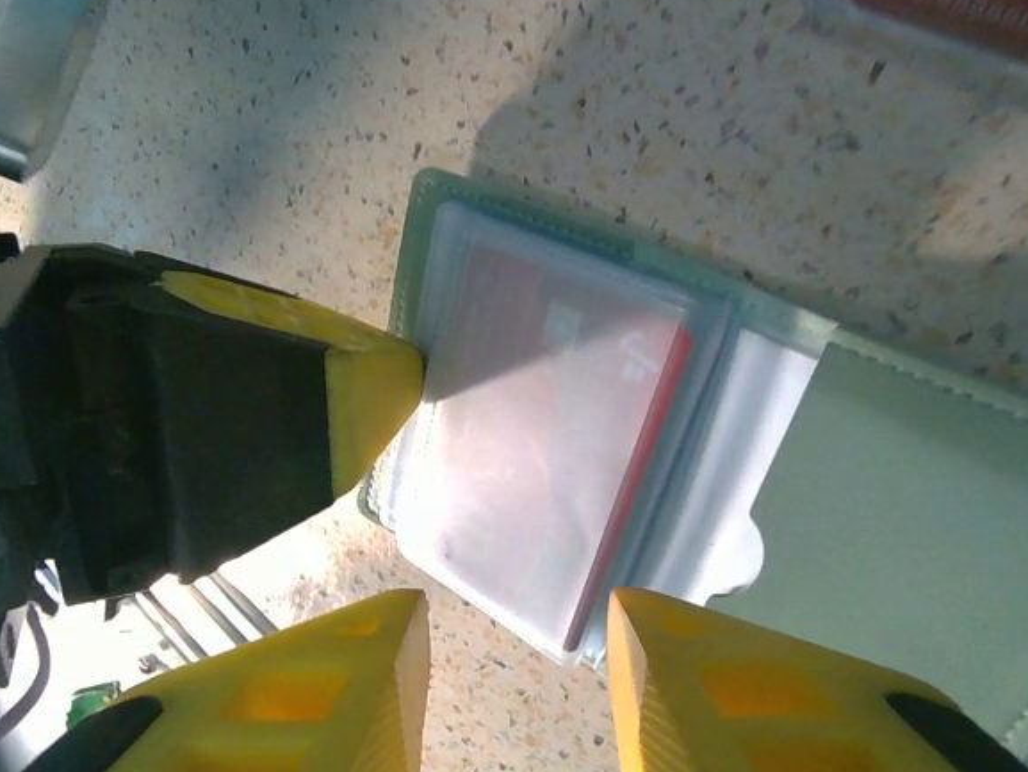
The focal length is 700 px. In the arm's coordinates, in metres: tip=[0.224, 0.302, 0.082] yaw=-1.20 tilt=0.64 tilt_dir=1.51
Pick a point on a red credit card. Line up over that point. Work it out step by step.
Red credit card: pixel (558, 448)
Spot straight below the gripper: (685, 480)
Error right in the image ≈ -0.028 m
Error up in the image ≈ 0.002 m
Image right, in the arm's axes = (cos(yaw), sin(yaw)) = (cos(-1.20), sin(-1.20)) = (0.362, -0.932)
Image up, in the arm's axes = (-sin(yaw), cos(yaw)) = (0.932, 0.362)
Move = error right · image right + error up · image up = -0.028 · (0.362, -0.932) + 0.002 · (0.932, 0.362) = (-0.008, 0.027) m
Goal = tip + move = (0.224, 0.302) + (-0.008, 0.027) = (0.216, 0.329) m
Length of the move = √((-0.008)² + 0.027²) = 0.028 m
Lined up to begin with (within 0.02 m)? 0.028 ≥ 0.02, so no
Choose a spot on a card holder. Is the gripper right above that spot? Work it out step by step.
Card holder: pixel (932, 519)
Spot straight below the gripper: (685, 480)
Error right in the image ≈ 0.044 m
Error up in the image ≈ 0.000 m
Image right, in the arm's axes = (cos(yaw), sin(yaw)) = (cos(-1.20), sin(-1.20)) = (0.362, -0.932)
Image up, in the arm's axes = (-sin(yaw), cos(yaw)) = (0.932, 0.362)
Move = error right · image right + error up · image up = 0.044 · (0.362, -0.932) + 0.000 · (0.932, 0.362) = (0.016, -0.041) m
Goal = tip + move = (0.224, 0.302) + (0.016, -0.041) = (0.240, 0.261) m
Length of the move = √(0.016² + (-0.041)²) = 0.044 m
Lined up (within 0.02 m)? 0.044 ≥ 0.02, so no
